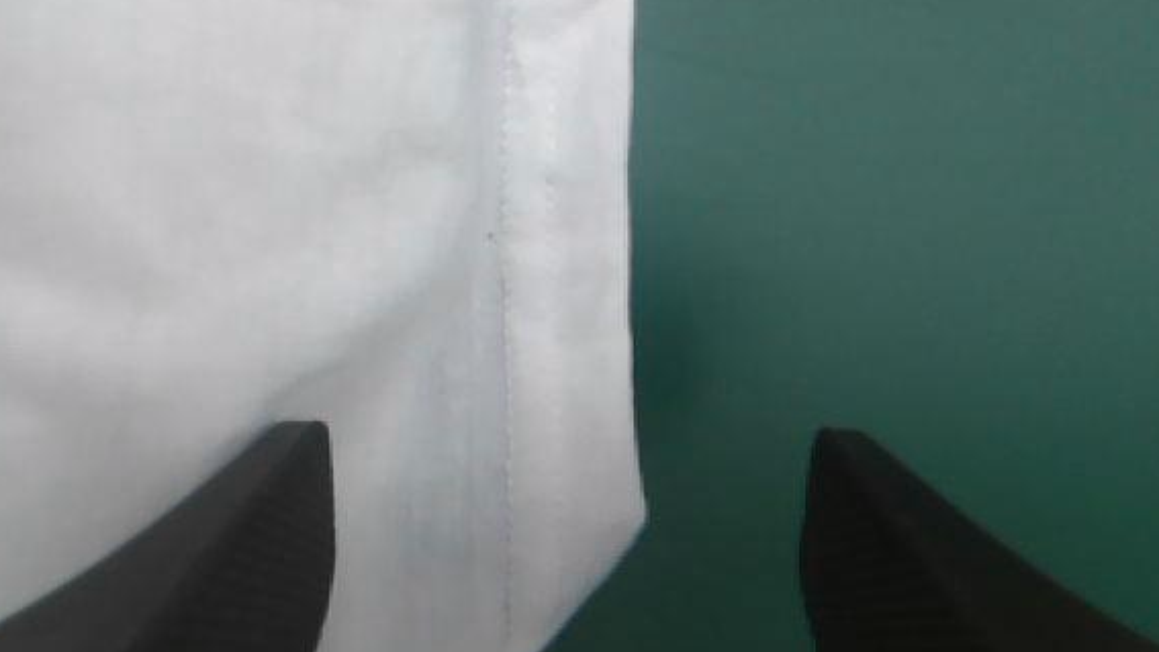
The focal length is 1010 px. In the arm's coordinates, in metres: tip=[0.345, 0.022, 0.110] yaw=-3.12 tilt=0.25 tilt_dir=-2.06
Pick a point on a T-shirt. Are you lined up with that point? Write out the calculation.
T-shirt: at (176, 199)
Spot straight below the gripper: (547, 428)
Error right in the image ≈ -0.047 m
Error up in the image ≈ 0.035 m
Image right, in the arm's axes = (cos(yaw), sin(yaw)) = (cos(-3.12), sin(-3.12)) = (-1.000, -0.022)
Image up, in the arm's axes = (-sin(yaw), cos(yaw)) = (0.022, -1.000)
Move = error right · image right + error up · image up = -0.047 · (-1.000, -0.022) + 0.035 · (0.022, -1.000) = (0.048, -0.034) m
Goal = tip + move = (0.345, 0.022) + (0.048, -0.034) = (0.393, -0.012) m
Distance to move = √(0.048² + (-0.034)²) = 0.059 m
Lined up (within 0.02 m)? 0.059 ≥ 0.02, so no
